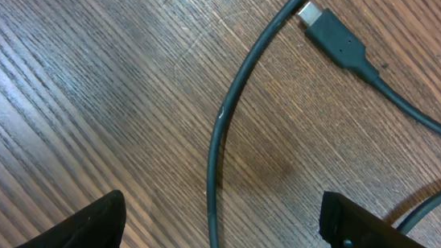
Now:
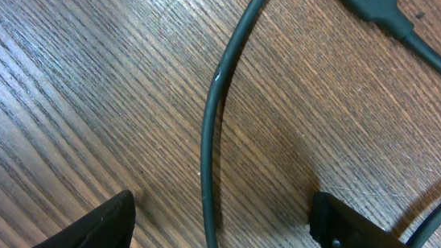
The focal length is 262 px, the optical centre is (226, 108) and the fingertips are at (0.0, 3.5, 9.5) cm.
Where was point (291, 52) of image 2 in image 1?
[281, 94]
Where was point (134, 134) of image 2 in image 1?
[151, 160]
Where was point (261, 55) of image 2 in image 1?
[257, 97]
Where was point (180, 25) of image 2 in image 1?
[190, 71]
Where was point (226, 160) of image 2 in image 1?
[228, 182]
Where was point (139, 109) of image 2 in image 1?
[155, 139]
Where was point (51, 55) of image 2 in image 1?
[84, 94]
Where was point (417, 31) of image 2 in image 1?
[382, 77]
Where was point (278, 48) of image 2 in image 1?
[270, 91]
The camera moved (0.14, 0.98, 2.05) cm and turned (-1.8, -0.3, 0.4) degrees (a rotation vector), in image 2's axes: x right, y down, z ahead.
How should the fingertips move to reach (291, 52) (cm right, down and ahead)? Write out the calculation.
Match in image 1: (281, 94)
Lens distortion: small
With the camera's turn undone = (281, 94) rotated by (1.8, 0.3, -0.4) degrees = (282, 85)
Shift in y = 85 - 52 = 33 px
Pixels from centre = 85 - 108 = -23 px
Depth = (focal length * move down - pixels from centre * move ahead) / shift = (262 * 0.98 - (-23) * 2.05) / 33 = (256.76 - (-47.15)) / 33 = 303.91 / 33 = 9.2 cm
Right of the camera = (x - centre x) * depth / focal length = (291 - 226) * 9.2 / 262 = 2.3 cm
Down from the camera = (y - centre y) * depth / focal length = (52 - 108) * 9.2 / 262 = -2.0 cm
Offset = (right, down, depth) - fingertips = (2.3, -2.0, 9.2) - (0.0, 3.5, 9.5) = (2.3, -5.5, -0.3) cm
Between the fingers? no
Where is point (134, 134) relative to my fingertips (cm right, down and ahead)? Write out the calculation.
Match in image 1: (151, 160)
Lens distortion: small
With the camera's turn undone = (151, 160) rotated by (1.8, 0.3, -0.4) degrees = (153, 152)
Shift in x = 153 - 134 = 19 px
Pixels from centre = 153 - 226 = -73 px
Depth = (focal length * move right - pixels from centre * move ahead) / shift = (262 * 0.14 - (-73) * 2.05) / 19 = (36.68 - (-149.65)) / 19 = 186.33 / 19 = 9.8 cm
Right of the camera = (x - centre x) * depth / focal length = (134 - 226) * 9.8 / 262 = -3.4 cm
Down from the camera = (y - centre y) * depth / focal length = (134 - 108) * 9.8 / 262 = 1.0 cm
Offset = (right, down, depth) - fingertips = (-3.4, 1.0, 9.8) - (0.0, 3.5, 9.5) = (-3.4, -2.5, 0.3) cm
Between the fingers? no
